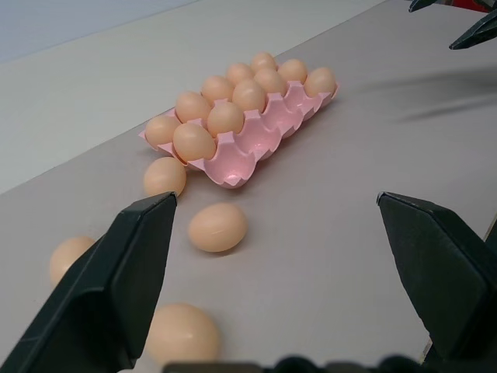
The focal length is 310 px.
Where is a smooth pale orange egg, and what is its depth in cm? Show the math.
Pixel: (194, 144)
Endpoints: (173, 141), (214, 141)
Span in the image = 214 - 173 = 41 px
Physical span ≈ 3.9 cm
Depth = focal length * physical span / span in the image = 310 * 3.9 / 41 = 29.5 cm
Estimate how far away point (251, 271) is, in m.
0.22
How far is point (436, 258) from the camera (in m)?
0.07
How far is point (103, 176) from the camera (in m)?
0.31
